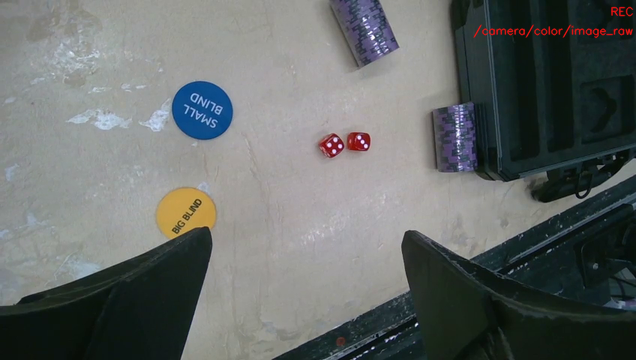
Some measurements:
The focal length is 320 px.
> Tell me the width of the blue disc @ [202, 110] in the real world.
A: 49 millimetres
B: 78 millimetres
A
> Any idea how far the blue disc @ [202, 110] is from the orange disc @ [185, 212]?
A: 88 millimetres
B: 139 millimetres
A
